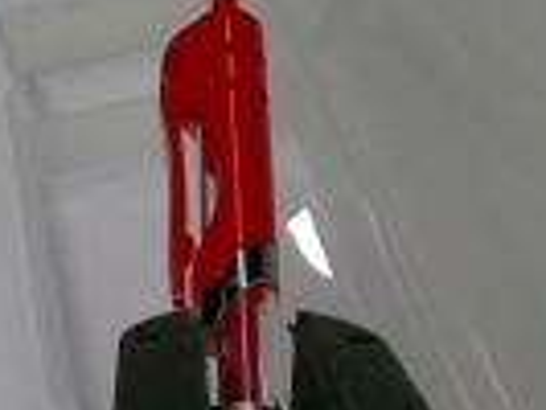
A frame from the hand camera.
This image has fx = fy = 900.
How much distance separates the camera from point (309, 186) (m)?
0.221 m
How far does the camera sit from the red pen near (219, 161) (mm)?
108 mm
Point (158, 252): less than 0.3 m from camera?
yep
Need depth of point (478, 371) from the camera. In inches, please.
7.0 in
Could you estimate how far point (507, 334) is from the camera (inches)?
6.7 in
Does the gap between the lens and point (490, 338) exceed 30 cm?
nope
